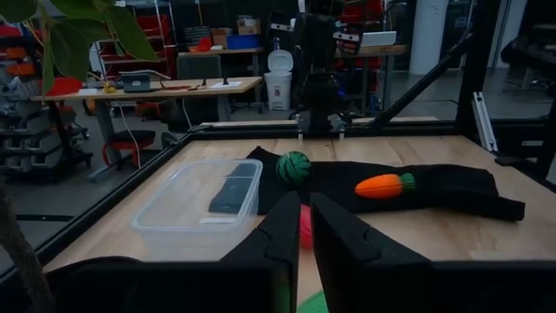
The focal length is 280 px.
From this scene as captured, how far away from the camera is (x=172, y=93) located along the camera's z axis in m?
2.140

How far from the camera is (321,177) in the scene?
1.729ft

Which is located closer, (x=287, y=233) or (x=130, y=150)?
(x=287, y=233)

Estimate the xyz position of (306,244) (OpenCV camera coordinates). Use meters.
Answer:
(0.034, 0.110, 0.362)

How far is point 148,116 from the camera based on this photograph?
384.0cm

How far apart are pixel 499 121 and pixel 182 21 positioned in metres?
5.372

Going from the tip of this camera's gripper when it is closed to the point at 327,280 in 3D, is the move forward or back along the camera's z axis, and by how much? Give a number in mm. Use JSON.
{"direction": "back", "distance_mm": 26}

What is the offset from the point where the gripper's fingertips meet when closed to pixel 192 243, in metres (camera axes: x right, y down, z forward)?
(-0.102, 0.069, 0.184)

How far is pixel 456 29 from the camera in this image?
459.0 centimetres

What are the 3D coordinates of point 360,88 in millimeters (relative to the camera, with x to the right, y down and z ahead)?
(960, -842, 3327)

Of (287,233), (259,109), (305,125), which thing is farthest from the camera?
(259,109)

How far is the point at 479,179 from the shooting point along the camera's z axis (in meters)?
0.460

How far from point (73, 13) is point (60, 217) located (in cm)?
260.4

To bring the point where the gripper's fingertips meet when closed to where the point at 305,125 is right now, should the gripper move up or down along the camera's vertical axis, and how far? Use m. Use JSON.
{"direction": "up", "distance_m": 0.110}

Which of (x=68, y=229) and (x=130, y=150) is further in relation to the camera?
(x=130, y=150)

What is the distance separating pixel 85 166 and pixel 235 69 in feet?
9.510

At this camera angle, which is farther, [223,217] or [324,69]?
[324,69]

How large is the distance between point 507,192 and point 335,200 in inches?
11.34

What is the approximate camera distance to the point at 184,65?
9.607 ft

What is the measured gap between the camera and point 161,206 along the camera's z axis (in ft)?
1.150

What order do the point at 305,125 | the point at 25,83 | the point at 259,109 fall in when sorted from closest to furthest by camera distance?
1. the point at 305,125
2. the point at 25,83
3. the point at 259,109

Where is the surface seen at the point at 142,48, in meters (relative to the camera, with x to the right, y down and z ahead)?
(-0.074, -0.060, 0.150)

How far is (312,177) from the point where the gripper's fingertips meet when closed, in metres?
0.424

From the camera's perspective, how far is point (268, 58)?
192.77 inches

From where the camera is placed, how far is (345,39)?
536 millimetres

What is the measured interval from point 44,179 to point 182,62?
1.830m

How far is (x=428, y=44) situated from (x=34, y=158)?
5499mm
